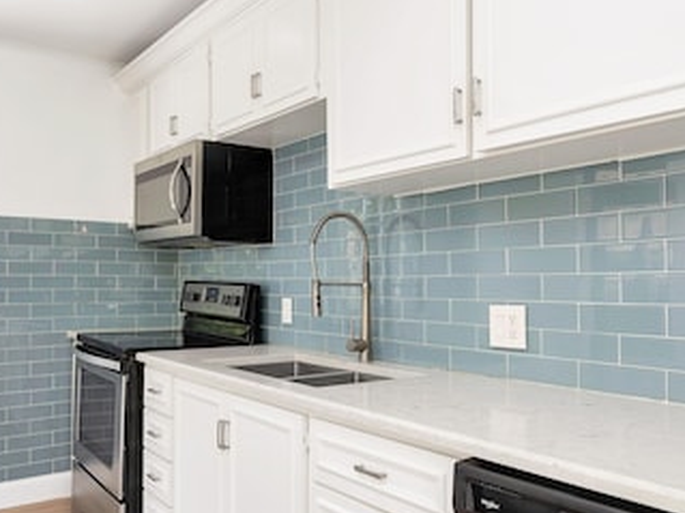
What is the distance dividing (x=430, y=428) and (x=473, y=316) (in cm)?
80

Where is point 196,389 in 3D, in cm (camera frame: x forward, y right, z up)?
(220, -49, -45)

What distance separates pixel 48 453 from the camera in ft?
11.2

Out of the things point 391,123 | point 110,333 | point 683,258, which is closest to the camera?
point 683,258

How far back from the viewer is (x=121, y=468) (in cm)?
259

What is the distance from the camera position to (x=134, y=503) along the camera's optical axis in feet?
8.54

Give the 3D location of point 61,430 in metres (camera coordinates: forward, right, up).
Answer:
(3.46, -1.50, -0.93)

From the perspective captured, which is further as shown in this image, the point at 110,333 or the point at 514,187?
the point at 110,333

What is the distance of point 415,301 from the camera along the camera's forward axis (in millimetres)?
2250

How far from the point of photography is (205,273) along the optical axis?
3.58 metres

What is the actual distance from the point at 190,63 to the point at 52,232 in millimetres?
1229

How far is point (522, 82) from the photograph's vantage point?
1500 millimetres

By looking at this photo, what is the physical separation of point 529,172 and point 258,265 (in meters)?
1.54

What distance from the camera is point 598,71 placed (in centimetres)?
135

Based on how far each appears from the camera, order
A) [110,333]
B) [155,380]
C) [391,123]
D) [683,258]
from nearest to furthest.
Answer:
[683,258] → [391,123] → [155,380] → [110,333]

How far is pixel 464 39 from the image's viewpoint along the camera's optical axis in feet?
5.40

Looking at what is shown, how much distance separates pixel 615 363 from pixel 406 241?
848 mm

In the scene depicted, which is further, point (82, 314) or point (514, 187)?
point (82, 314)

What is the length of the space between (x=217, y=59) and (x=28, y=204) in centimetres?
141

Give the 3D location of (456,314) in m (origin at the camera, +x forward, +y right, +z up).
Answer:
(2.10, 0.36, -0.19)

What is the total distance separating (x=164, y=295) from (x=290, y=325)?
50.8 inches

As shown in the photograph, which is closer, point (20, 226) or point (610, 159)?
point (610, 159)

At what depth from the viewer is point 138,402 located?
2.61 metres
